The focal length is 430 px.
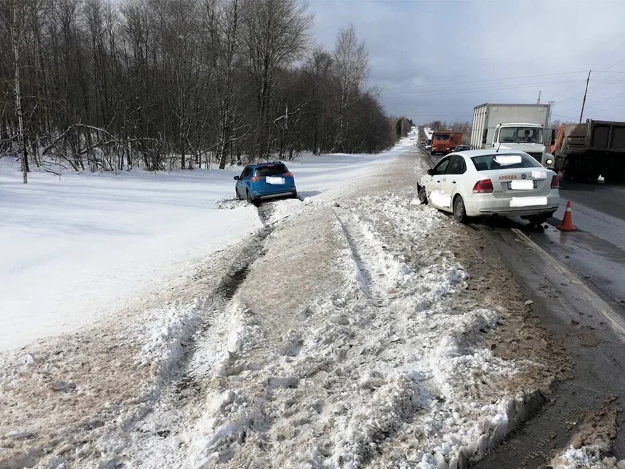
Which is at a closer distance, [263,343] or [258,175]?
[263,343]

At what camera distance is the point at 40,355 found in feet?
13.5

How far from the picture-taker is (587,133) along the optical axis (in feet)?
57.9

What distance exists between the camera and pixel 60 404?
132 inches

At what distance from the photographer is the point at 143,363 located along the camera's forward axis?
3925mm

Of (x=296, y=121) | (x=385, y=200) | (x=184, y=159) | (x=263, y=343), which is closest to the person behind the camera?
(x=263, y=343)

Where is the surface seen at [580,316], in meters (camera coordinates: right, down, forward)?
(2.89, 0.89, 4.53)

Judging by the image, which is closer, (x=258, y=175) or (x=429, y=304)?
(x=429, y=304)

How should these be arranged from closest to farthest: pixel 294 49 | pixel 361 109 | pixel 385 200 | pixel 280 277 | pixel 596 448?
pixel 596 448, pixel 280 277, pixel 385 200, pixel 294 49, pixel 361 109

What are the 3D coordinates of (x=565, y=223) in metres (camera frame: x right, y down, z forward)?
(5.36, -0.23, 8.89)

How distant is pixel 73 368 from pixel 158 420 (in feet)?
4.13

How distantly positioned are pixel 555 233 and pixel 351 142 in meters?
59.5

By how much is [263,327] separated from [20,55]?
1793 cm

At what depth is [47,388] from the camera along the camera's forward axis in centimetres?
359

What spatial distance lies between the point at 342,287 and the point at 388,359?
1985 mm

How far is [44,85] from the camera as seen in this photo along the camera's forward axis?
86.2 feet

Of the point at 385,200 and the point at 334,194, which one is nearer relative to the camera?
the point at 385,200

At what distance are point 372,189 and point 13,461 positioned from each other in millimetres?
14453

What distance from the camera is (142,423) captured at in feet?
10.3

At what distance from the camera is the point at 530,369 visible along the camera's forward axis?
11.5ft

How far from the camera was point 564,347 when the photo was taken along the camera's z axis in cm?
388

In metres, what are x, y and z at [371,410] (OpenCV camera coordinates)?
(0.42, 1.26, 3.04)

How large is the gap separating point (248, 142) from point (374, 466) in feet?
111
